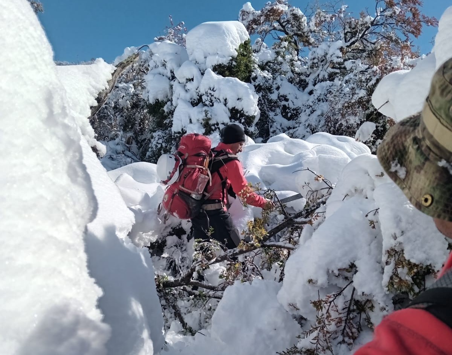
depth reading for the red backpack at x=189, y=175	2.77 metres
farther-by the person in red jacket at x=220, y=191 vs the fallen branch at x=241, y=251	0.63 metres
the white helmet at x=168, y=168 z distance from camera	2.74 metres
distance between the white helmet at x=168, y=168 and the person in red jacket at x=220, y=191	0.49 metres
the surface at x=200, y=217 z distance from camera	2.90 metres
